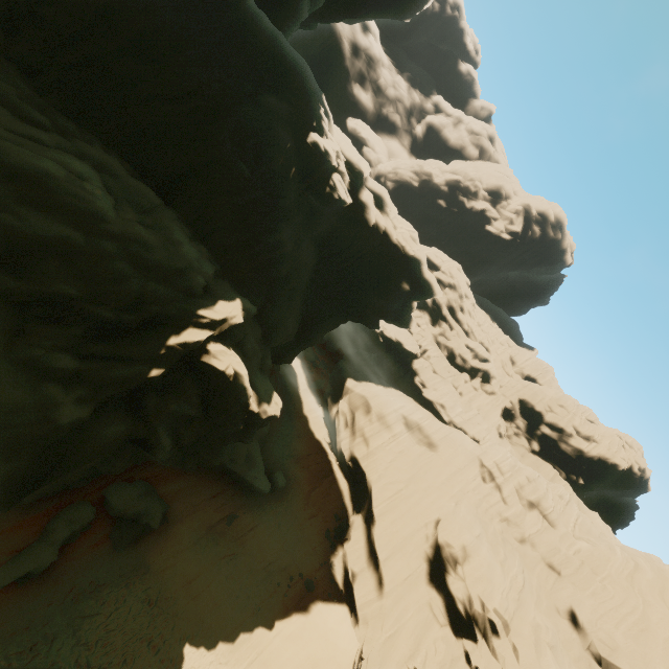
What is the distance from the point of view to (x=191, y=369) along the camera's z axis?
14617 millimetres

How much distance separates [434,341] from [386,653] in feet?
116

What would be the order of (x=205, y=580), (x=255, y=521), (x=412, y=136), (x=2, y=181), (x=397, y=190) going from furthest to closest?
(x=412, y=136) > (x=397, y=190) > (x=255, y=521) > (x=205, y=580) > (x=2, y=181)

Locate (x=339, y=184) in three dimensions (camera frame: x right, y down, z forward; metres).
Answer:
(0.28, -8.77, 19.56)

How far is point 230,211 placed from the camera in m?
17.0

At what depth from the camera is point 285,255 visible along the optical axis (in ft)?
64.9

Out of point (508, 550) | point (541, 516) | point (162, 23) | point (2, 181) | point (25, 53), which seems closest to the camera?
point (2, 181)

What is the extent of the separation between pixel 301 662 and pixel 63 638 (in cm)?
1235

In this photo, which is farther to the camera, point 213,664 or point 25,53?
point 213,664

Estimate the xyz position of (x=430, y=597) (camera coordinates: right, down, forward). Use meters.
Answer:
(6.47, 17.79, 22.64)

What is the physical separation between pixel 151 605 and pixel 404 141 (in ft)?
291

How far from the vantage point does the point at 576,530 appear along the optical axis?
29.6 m

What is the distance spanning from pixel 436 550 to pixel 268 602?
1209cm

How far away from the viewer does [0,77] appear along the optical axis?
11828 millimetres

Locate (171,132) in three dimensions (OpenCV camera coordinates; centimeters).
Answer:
(-759, -944, 1561)

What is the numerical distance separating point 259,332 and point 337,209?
30.4 ft

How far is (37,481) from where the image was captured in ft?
33.0

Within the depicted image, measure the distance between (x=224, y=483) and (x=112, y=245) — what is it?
16473mm

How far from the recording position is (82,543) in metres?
15.3

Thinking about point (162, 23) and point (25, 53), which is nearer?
point (25, 53)

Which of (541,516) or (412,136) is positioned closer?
(541,516)

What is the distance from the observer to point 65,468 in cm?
1080

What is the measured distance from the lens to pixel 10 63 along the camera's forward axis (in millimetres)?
12305
